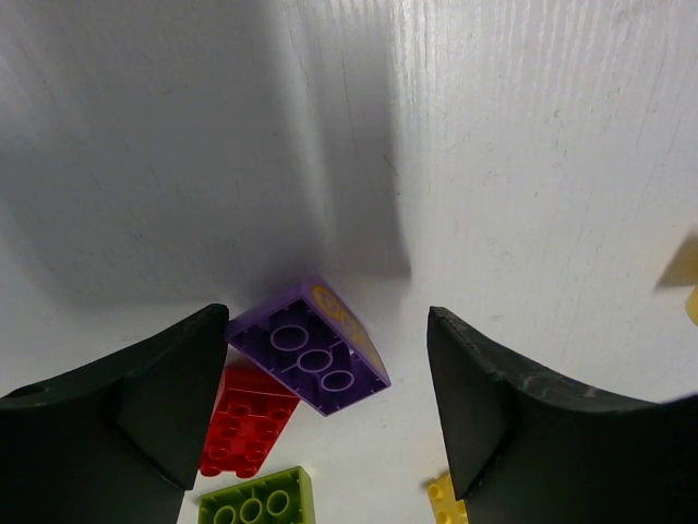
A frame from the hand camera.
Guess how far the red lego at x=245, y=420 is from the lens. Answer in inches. Roughly 7.0 inches.
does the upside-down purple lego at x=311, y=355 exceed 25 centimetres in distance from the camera no
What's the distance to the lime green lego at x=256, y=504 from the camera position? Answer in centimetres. Somewhere near 24.4 centimetres.
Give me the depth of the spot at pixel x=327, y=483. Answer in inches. Roughly 10.5 inches.
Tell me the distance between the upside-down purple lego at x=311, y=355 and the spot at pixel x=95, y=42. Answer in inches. Roughly 4.5 inches in a straight line.
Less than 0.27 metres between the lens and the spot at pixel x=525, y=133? yes
